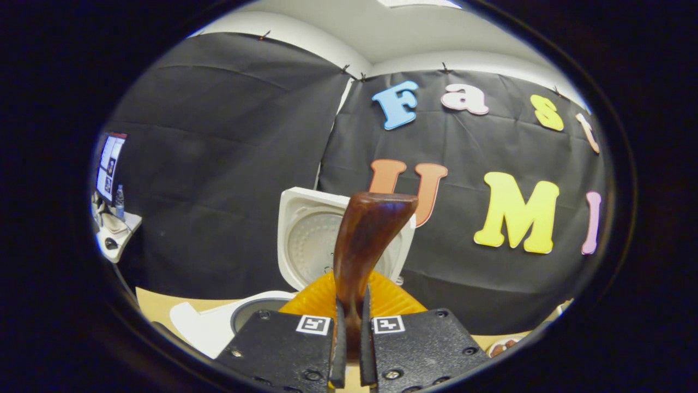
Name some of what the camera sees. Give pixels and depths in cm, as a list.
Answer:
- dark brown wooden spoon (365,240): 7.8 cm

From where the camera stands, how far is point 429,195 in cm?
57.8

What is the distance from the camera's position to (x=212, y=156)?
64.4cm

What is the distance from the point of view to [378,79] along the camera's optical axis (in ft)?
2.611

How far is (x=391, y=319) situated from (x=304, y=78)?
1241 mm

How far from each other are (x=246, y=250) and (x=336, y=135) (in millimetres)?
808

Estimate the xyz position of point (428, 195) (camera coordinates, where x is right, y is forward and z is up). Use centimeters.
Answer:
(28.0, 58.0, 2.0)

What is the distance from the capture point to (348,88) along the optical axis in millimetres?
863

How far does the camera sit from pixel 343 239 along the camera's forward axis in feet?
0.269

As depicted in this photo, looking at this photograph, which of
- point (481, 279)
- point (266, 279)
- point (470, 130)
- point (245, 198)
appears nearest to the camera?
point (481, 279)

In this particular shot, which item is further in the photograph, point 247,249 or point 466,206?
point 247,249

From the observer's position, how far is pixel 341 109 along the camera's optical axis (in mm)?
825

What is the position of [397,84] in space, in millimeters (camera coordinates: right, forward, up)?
(260, 735, 723)

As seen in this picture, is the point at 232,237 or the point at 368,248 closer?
the point at 368,248

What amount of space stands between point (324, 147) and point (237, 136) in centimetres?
50.5

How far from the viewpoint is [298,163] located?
78.7cm

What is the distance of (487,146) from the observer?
0.499m

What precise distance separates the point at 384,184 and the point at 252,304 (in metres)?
0.597
